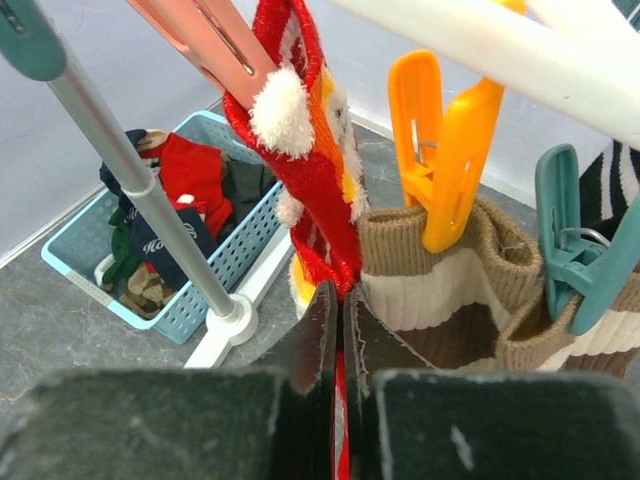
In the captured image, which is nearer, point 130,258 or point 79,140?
point 130,258

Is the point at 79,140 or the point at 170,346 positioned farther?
the point at 79,140

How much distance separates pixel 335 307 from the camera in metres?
0.12

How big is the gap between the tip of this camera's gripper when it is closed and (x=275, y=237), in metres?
0.43

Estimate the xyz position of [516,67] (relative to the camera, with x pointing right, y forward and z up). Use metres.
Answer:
(0.036, 0.076, 0.031)

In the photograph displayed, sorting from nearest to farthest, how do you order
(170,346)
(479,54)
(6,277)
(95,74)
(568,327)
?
(479,54), (568,327), (170,346), (6,277), (95,74)

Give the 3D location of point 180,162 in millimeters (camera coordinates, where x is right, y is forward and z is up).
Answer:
(-186, 591, 104)

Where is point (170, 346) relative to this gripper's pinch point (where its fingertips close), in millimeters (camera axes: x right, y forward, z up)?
(-190, 389, -113)

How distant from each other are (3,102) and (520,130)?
707mm

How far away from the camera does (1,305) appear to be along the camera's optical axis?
2.025 ft

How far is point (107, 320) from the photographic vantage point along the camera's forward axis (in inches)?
22.65

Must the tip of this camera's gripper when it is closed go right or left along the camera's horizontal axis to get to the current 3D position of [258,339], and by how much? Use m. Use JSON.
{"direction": "left", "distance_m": 0.081}

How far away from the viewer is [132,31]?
70.5cm

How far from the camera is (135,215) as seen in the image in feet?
1.90

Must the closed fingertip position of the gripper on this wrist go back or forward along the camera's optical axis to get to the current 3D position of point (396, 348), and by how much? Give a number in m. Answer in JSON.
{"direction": "back", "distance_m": 0.062}

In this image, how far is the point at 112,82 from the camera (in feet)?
2.37

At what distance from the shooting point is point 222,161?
61.9 centimetres

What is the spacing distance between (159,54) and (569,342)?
79.9 cm

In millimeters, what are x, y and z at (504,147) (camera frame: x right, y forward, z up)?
(250, 569, 125)

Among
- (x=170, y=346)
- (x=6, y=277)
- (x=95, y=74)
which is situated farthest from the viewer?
(x=95, y=74)

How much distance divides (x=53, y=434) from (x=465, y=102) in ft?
0.29

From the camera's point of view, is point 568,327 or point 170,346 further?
point 170,346

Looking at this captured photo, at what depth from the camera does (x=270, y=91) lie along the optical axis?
9.6 centimetres

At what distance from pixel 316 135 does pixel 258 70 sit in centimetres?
2.0

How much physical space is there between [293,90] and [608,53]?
2.43 inches

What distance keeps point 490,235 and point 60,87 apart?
0.25 meters

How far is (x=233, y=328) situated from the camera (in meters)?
0.51
